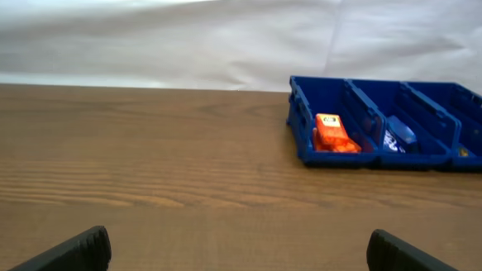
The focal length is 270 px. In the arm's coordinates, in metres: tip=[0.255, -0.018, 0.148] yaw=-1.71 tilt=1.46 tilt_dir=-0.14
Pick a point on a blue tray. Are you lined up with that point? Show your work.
Blue tray: pixel (455, 120)
Spot straight below the gripper: below the image
Gap right in the image: about 0.278 m
Gap up in the image: about 0.267 m
Image right, in the arm's axes = (cos(yaw), sin(yaw)) = (cos(-1.71), sin(-1.71)) = (-0.139, -0.990)
Image up, in the arm's axes = (-sin(yaw), cos(yaw)) = (0.990, -0.139)
Move = gap right * image right + gap up * image up = 0.278 * (-0.139, -0.990) + 0.267 * (0.990, -0.139) = (0.226, -0.312) m
Goal = tip + move = (0.255, -0.018) + (0.226, -0.312) = (0.481, -0.330) m
Distance to move = sqrt(0.226^2 + (-0.312)^2) = 0.385 m
Lined up (within 0.02 m)? 0.385 >= 0.02, so no
